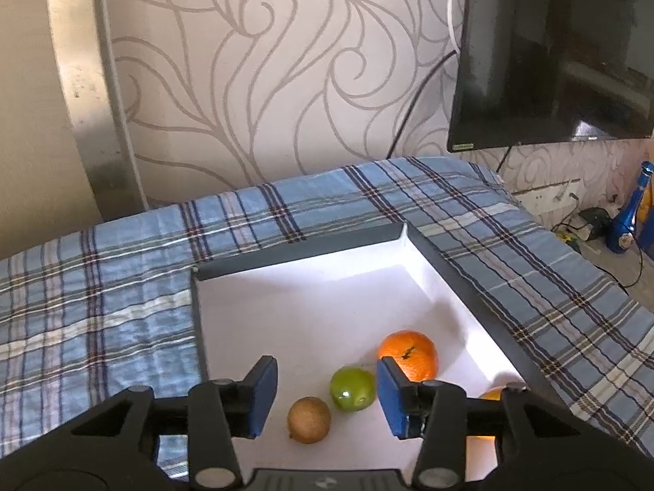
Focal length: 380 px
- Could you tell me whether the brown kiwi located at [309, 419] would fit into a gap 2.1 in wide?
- yes
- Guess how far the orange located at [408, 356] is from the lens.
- 20.5 cm
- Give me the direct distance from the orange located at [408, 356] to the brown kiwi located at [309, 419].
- 6.5 cm
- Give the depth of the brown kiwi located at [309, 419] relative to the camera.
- 18.6 cm
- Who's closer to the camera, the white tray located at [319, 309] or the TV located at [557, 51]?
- the white tray
